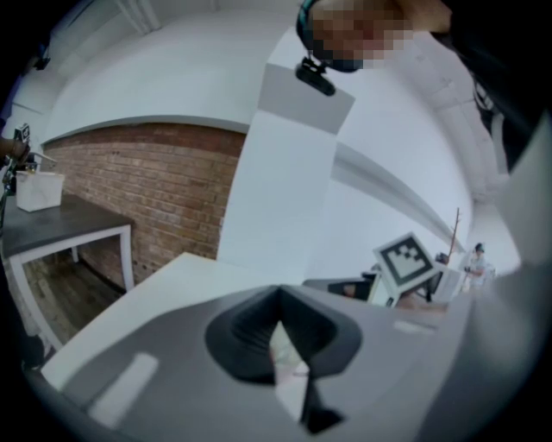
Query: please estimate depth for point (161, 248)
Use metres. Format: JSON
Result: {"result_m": 0.666}
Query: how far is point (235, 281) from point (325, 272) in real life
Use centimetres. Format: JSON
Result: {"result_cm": 62.0}
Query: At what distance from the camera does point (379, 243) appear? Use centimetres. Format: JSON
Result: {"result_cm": 86.1}
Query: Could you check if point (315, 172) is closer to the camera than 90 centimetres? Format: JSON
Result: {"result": true}
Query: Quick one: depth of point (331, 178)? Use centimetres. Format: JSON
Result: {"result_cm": 75.1}
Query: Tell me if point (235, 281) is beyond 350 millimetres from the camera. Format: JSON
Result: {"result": true}
